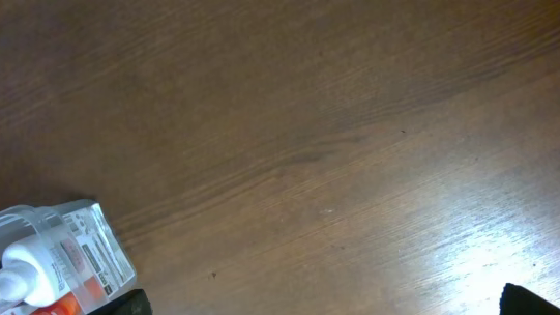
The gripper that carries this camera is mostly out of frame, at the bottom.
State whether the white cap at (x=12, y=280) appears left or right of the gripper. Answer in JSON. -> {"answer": "left"}
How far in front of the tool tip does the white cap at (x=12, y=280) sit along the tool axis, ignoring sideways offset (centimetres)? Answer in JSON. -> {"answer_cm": 14.1}
